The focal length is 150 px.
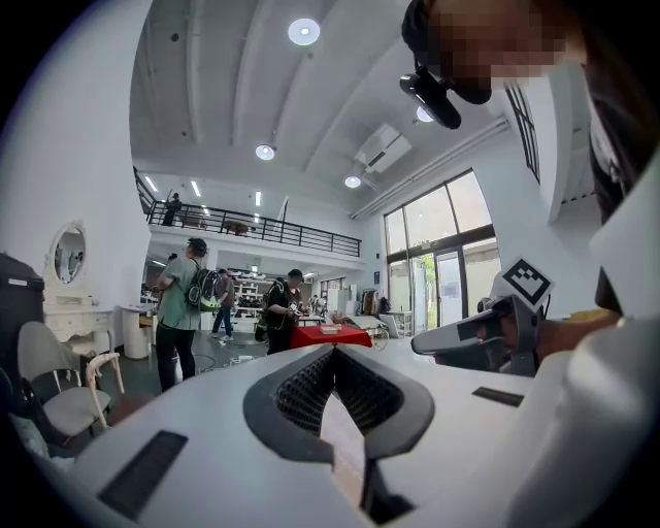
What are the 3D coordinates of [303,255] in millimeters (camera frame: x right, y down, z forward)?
(-962, -399, 5249)

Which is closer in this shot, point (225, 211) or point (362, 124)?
point (362, 124)

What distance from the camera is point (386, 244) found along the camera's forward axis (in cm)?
552.7

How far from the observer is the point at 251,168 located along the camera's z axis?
4.30 m

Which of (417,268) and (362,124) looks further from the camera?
(417,268)

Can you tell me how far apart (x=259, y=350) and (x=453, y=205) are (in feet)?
19.96

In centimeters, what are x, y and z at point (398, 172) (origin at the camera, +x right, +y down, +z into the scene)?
(220.8, -312.3, 444.8)

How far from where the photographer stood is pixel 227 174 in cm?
413.5

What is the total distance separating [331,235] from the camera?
19.486ft

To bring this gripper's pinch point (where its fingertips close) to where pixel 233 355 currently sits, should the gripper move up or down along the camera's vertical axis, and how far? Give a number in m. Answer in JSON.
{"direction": "down", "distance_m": 1.579}

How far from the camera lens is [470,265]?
3131mm

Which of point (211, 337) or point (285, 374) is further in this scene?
point (211, 337)

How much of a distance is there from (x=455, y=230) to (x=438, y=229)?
50.3 cm

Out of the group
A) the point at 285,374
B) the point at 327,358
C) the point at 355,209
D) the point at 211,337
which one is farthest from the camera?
the point at 355,209

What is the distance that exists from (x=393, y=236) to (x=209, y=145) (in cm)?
686.4

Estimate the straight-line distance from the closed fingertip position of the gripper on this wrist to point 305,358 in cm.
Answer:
3.5

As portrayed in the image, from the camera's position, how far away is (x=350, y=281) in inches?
255.37

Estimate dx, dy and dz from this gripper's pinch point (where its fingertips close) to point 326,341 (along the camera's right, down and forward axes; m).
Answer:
(-0.063, 0.719, 1.394)

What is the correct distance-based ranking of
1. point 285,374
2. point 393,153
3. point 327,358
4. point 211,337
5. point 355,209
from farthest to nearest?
point 355,209
point 393,153
point 211,337
point 327,358
point 285,374

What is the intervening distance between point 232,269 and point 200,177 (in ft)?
10.91

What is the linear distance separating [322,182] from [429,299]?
546.2 centimetres

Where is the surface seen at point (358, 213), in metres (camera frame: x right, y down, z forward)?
(1.102, -2.200, 6.200)

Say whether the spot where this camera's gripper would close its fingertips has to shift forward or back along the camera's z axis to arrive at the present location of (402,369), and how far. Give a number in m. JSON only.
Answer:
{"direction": "back", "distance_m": 0.042}

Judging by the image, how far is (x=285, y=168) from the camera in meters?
4.73

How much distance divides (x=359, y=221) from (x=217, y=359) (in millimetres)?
6701

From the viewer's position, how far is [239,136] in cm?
331.6

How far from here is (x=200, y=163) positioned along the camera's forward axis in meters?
3.55
